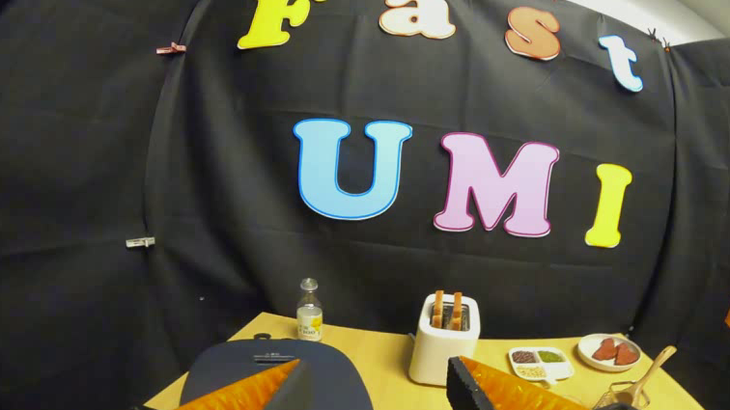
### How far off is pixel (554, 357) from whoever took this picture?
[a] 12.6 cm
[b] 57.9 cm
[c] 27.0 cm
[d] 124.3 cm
b

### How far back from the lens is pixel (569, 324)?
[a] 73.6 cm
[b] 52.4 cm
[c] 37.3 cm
a

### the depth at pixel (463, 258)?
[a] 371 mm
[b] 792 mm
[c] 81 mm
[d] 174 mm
b

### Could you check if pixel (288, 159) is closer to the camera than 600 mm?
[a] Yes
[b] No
b

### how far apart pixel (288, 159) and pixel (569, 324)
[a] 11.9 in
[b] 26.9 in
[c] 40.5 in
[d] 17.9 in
c

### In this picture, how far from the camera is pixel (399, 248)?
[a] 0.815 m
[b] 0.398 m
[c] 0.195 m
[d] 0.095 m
a

